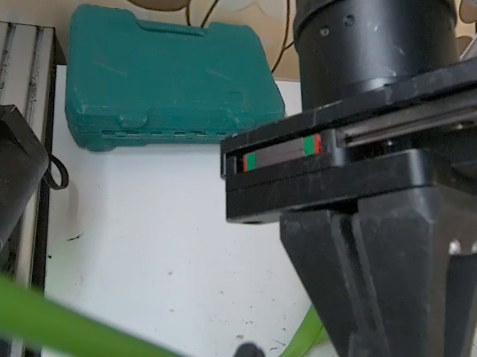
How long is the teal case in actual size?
Roughly 245 mm.

